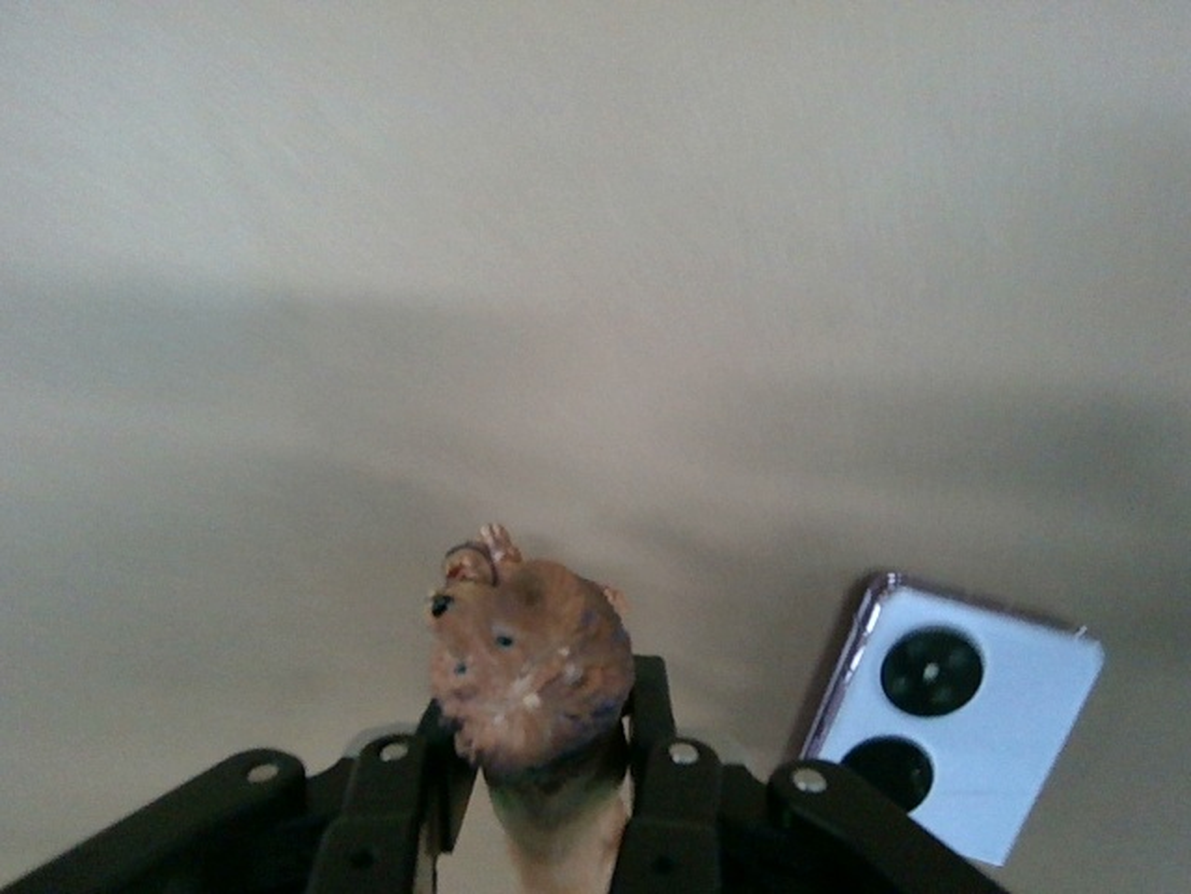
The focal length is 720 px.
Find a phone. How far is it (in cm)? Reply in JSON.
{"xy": [957, 693], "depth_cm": 22.3}
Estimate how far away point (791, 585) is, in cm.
23.1
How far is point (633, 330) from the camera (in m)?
0.21
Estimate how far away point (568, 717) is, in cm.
11.0
